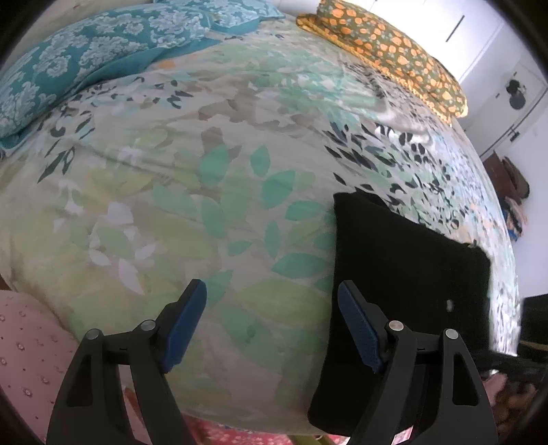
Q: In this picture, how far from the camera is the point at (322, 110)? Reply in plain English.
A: The depth of the point at (322, 110) is 0.357m.
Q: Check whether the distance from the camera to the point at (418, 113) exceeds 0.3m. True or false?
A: true
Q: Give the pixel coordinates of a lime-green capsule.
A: I can't tell, because I don't see any lime-green capsule.
